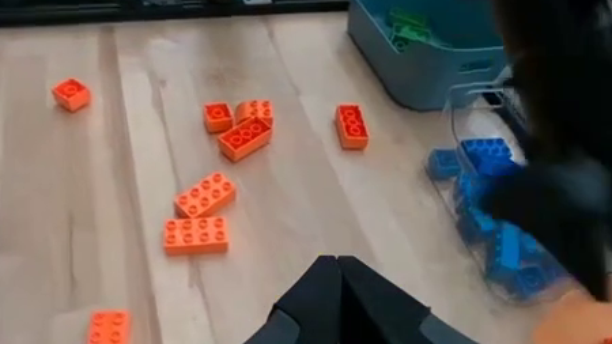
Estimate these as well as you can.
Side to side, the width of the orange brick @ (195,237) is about 4 cm.
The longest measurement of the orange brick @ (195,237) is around 6 cm.
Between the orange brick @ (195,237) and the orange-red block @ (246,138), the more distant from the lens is the orange-red block.
